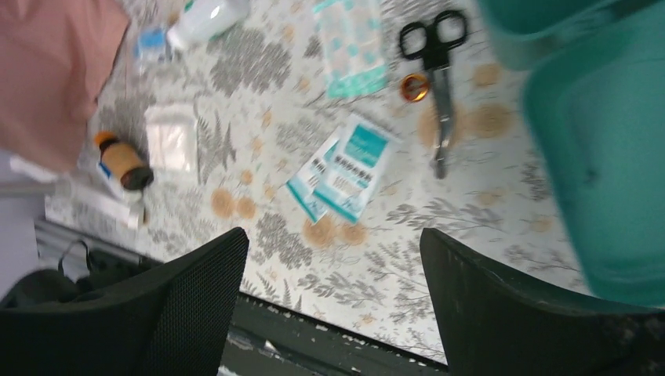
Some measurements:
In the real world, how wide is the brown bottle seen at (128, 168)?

Looks like 44 mm.

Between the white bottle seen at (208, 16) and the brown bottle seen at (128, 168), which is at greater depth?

The brown bottle is farther.

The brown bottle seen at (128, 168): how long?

108 mm, roughly.

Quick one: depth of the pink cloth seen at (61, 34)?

Roughly 499 mm from the viewpoint.

